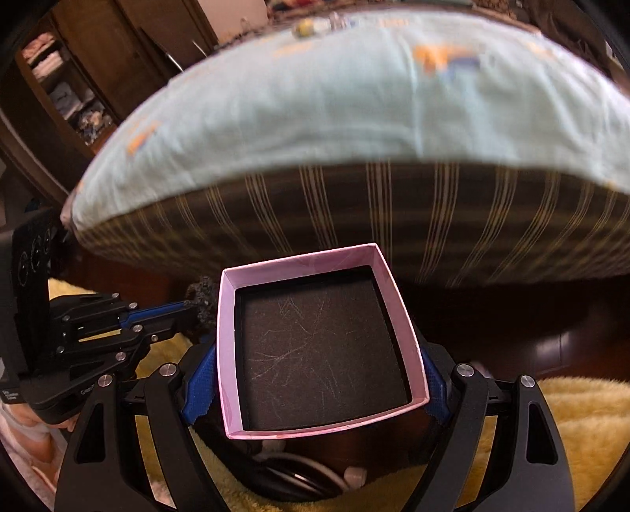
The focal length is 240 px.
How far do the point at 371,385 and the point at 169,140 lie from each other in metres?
0.227

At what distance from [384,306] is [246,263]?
17.4cm

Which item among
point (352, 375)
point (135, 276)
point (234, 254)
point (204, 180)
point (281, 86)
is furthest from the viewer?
point (135, 276)

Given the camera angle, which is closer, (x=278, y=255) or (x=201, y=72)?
(x=278, y=255)

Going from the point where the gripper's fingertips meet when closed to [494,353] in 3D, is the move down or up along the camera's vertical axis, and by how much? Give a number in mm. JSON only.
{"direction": "down", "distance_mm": 161}

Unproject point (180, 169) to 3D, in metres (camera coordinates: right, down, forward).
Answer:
(-0.110, -0.074, 0.167)

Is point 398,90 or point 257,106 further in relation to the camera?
point 257,106

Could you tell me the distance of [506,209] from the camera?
0.117m

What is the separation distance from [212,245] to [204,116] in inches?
4.91

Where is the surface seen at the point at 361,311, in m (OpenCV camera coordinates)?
(0.022, 0.024, 0.111)

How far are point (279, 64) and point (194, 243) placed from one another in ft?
0.627

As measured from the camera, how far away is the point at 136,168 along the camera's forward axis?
7.24 inches

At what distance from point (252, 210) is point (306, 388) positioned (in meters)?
0.128

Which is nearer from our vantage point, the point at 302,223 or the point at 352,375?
the point at 352,375

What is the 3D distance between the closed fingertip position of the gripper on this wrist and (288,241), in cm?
8.4

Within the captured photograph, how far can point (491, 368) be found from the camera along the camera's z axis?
0.366 m

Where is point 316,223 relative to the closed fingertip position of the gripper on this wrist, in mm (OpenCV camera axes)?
(1, -62, 40)

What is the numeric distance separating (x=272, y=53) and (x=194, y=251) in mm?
244

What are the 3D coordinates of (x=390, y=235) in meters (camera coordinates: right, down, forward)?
(0.054, -0.017, 0.165)

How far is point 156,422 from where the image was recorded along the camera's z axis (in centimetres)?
4.7

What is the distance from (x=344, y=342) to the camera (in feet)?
0.336

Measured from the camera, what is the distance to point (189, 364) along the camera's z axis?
0.254ft

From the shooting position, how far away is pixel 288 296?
0.387 feet

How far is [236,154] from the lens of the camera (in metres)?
0.148

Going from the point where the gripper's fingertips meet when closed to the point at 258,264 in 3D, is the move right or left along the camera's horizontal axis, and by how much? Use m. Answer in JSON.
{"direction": "left", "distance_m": 0.028}

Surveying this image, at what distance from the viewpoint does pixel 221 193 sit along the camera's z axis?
16.7 centimetres

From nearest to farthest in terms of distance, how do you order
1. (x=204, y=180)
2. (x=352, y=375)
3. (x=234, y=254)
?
(x=352, y=375), (x=204, y=180), (x=234, y=254)
